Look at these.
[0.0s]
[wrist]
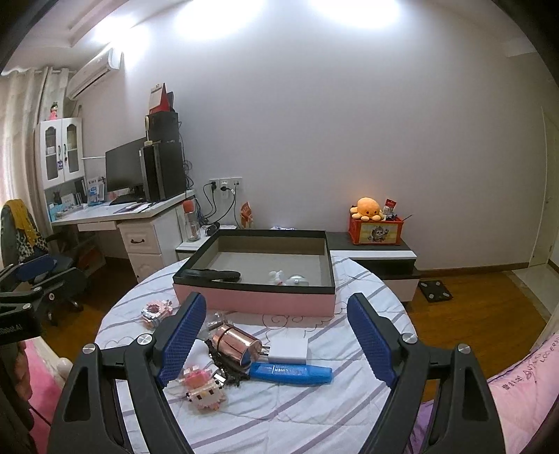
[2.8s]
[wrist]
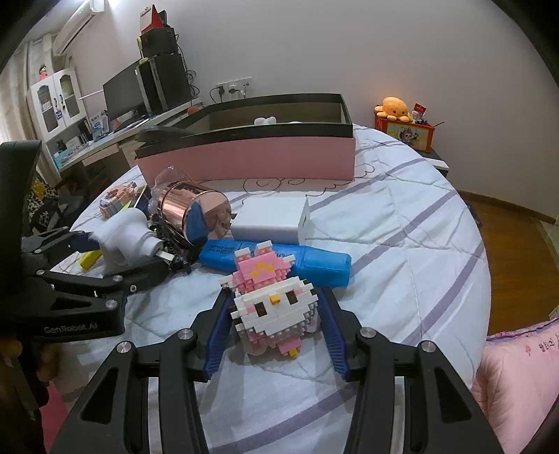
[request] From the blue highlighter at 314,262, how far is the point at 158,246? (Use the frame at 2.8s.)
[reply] About 10.5 cm.
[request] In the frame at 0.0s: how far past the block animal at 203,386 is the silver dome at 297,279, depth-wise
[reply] Looks like 16.4 cm.
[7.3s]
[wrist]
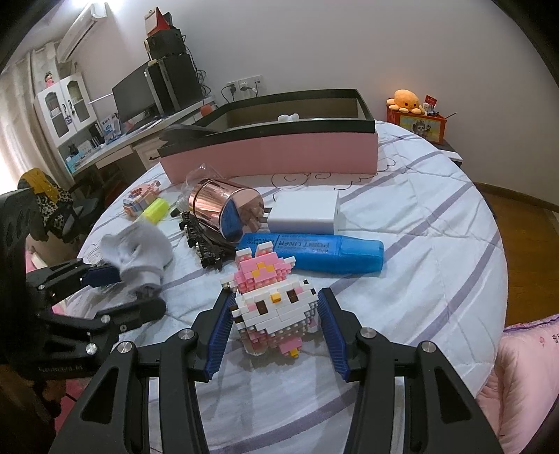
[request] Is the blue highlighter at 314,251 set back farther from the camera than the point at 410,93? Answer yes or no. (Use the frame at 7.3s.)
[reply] no
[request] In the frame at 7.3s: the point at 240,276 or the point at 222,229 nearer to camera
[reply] The point at 240,276, I think.
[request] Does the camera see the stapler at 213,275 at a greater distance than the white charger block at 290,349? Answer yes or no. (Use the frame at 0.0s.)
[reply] yes
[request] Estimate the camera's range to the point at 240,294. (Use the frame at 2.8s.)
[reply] Its depth is about 10.5 cm.
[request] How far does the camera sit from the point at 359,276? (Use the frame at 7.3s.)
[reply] 12.5 cm or so.
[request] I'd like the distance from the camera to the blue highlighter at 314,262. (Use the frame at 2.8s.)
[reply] 12.0 cm, roughly.
